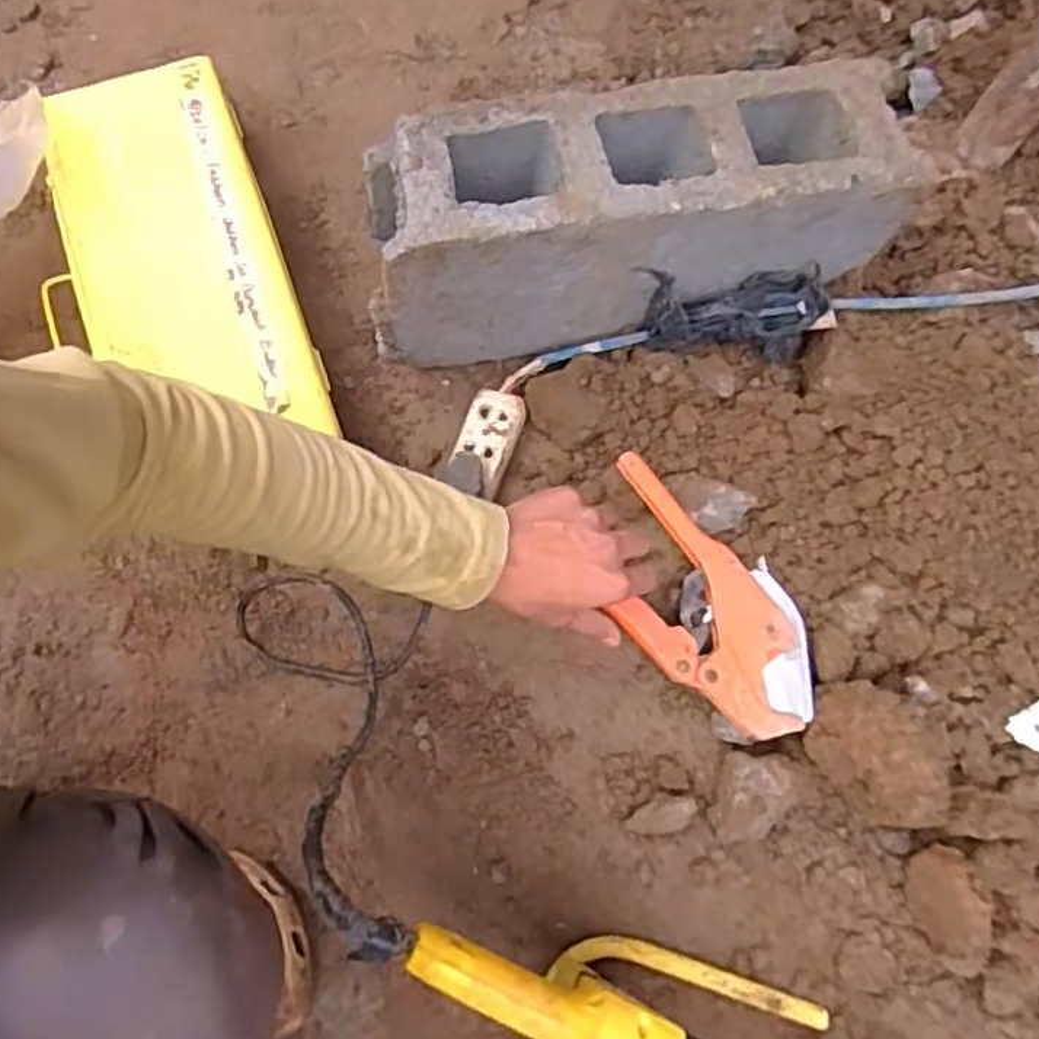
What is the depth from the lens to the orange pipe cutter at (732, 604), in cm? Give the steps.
Opposite edges: (625, 453), (801, 731)
True size across the view ~ 23.6 cm
Apparent size = sqrt((801 - 625)**2 + (731 - 453)**2) = 329 px
Focal length ~ 860 px
Distance = focal length * true size / apparent size = 860 * 23.6 / 329 = 61.7 cm
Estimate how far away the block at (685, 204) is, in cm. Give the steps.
Opposite edges: (377, 243), (927, 169)
True size across the view ~ 43.3 cm
Apparent size = sqrt((927 - 377)**2 + (243 - 169)**2) = 555 px
Distance = focal length * true size / apparent size = 860 * 43.3 / 555 = 67.1 cm
